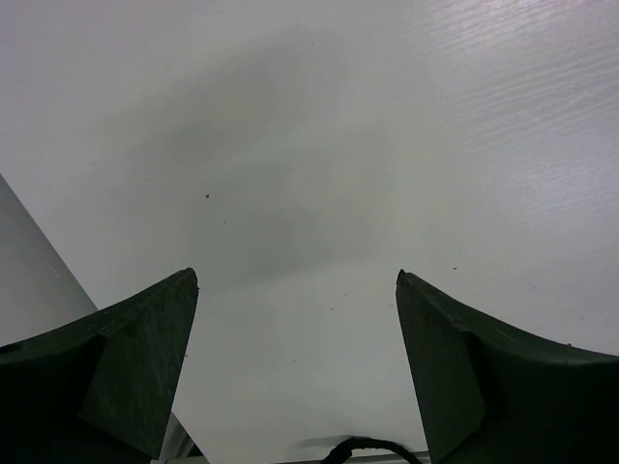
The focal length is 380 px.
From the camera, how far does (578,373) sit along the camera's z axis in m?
0.05

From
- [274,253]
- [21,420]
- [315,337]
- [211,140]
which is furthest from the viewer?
[315,337]

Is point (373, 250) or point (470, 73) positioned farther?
point (373, 250)

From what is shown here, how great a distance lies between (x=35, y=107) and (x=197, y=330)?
0.736 ft

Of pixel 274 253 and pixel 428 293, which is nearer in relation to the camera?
pixel 428 293

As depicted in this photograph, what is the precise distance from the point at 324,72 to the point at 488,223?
15.2 centimetres

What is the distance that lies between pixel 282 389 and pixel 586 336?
0.27m

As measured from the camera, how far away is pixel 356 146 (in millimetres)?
255

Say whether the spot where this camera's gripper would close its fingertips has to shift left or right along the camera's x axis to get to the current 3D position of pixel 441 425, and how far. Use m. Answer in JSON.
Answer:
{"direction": "right", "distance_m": 0.041}

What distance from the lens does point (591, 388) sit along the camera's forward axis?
0.157 feet

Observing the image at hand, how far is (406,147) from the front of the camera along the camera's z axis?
250mm

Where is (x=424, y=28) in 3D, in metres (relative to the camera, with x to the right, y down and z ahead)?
(0.064, -0.118, 0.218)

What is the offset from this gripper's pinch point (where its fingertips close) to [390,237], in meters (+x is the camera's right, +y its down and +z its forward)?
(0.064, -0.015, 0.132)

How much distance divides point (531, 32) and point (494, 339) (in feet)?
0.67

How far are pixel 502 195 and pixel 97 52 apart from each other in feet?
0.96

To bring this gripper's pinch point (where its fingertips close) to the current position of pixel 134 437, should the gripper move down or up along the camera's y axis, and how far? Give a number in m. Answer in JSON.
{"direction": "down", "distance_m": 0.035}

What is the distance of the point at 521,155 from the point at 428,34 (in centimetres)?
9.5

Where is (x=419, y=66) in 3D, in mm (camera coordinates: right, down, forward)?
(64, -100, 227)

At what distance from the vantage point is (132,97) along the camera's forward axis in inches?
10.50

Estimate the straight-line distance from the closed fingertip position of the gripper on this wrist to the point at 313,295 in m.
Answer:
0.17

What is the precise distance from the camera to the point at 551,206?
25.0cm

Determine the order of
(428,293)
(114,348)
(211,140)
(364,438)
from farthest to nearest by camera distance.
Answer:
(364,438), (211,140), (428,293), (114,348)

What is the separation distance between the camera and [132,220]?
12.37 inches

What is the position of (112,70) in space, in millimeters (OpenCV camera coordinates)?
(-139, -113, 260)

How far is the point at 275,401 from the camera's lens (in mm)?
382

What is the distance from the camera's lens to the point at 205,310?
0.34 metres

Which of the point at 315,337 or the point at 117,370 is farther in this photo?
the point at 315,337
